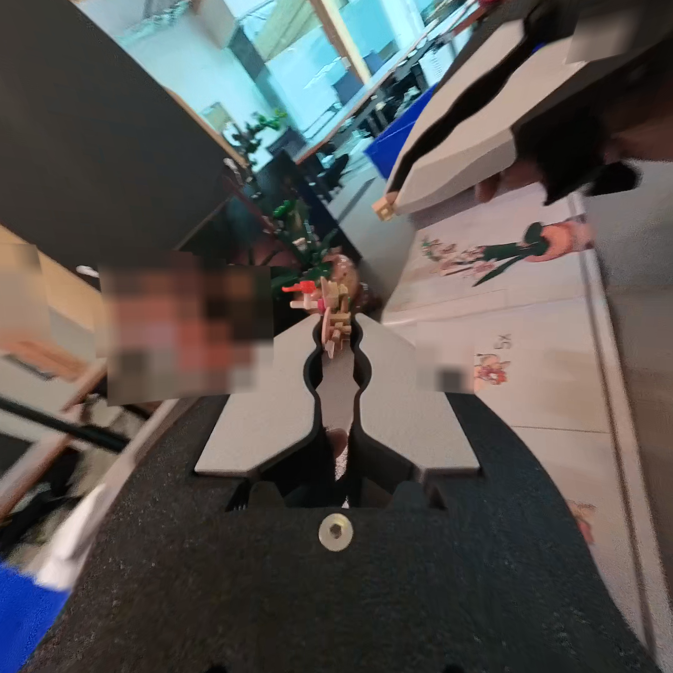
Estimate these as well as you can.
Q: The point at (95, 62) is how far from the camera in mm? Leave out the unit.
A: 380
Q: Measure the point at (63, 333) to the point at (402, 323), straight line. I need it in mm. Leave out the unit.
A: 4888
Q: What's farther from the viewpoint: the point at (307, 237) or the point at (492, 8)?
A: point at (492, 8)
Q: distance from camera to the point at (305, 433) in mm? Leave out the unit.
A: 72
